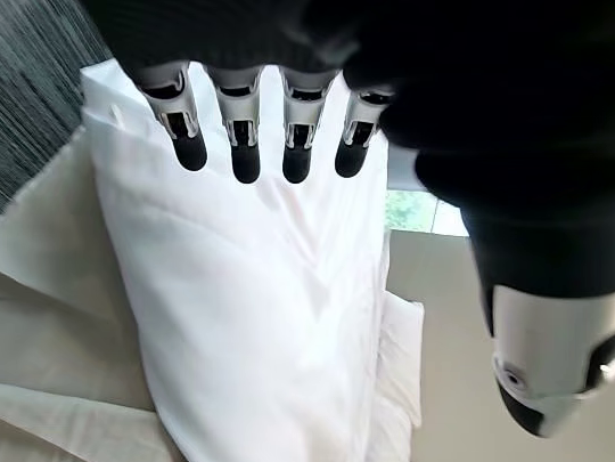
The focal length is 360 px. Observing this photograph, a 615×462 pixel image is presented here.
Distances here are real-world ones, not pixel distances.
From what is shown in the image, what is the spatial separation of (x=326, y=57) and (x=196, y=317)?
0.766ft

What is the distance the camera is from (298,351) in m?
0.33

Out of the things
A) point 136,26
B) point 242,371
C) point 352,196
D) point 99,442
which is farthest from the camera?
point 352,196

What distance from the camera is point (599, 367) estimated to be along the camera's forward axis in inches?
3.65

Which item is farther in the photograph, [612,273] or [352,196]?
[352,196]

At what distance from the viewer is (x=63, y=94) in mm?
735

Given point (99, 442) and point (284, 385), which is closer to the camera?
point (99, 442)

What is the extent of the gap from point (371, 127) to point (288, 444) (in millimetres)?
272

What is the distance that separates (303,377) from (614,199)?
30.1 centimetres

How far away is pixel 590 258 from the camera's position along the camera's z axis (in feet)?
0.25

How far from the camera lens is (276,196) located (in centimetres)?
37.1

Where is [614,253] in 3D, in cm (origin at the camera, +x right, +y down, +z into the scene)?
(6.3, 0.5, 7.4)

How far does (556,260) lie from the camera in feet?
0.26

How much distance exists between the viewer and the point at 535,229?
7.6cm

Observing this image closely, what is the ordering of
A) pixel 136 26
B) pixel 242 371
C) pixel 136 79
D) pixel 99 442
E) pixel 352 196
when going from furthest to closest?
pixel 352 196
pixel 242 371
pixel 99 442
pixel 136 79
pixel 136 26

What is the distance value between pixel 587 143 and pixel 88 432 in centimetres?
27.5

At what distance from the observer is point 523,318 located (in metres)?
0.09

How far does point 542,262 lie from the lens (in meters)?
0.08

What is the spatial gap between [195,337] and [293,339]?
0.10m

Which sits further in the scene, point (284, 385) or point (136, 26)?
point (284, 385)

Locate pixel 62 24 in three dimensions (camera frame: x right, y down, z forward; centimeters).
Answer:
(-50.0, -41.9, 73.0)

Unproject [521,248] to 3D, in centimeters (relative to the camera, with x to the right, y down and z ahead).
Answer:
(4.8, 0.4, 8.1)

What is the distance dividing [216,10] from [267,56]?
0.02 m
